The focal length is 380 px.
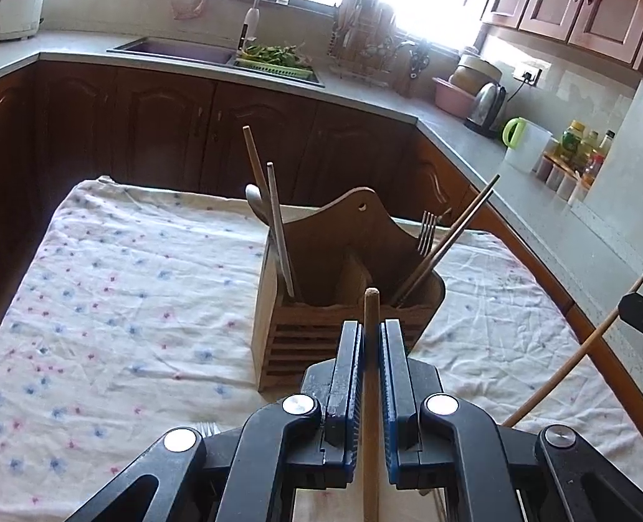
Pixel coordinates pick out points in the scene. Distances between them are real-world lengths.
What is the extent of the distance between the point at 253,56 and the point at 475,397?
1288 mm

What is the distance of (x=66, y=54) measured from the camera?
3.130 ft

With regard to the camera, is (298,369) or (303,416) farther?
(298,369)

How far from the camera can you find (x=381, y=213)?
32.9 centimetres

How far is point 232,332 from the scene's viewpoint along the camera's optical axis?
39.2 centimetres

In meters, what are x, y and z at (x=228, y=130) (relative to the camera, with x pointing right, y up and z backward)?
(-0.326, 0.438, -1.237)

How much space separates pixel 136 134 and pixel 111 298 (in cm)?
103.0

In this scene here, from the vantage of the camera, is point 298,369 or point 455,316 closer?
point 298,369

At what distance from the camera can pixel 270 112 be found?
1218 millimetres

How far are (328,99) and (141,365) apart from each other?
43.66 inches

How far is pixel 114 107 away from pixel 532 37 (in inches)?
61.43

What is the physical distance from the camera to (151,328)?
0.36m

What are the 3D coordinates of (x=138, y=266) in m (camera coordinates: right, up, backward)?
(-0.219, -0.010, -0.424)

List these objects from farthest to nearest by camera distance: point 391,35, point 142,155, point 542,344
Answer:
1. point 391,35
2. point 142,155
3. point 542,344

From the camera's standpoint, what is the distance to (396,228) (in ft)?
1.11

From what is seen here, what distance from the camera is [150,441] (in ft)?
0.89

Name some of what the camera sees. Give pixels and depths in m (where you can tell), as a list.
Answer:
- wooden chopstick (370, 448)
- wooden utensil holder (323, 323): 0.303 m
- fork (427, 230): 0.342 m
- flowered tablecloth (124, 298): 0.381 m
- sink (180, 49)

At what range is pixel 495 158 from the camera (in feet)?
3.74
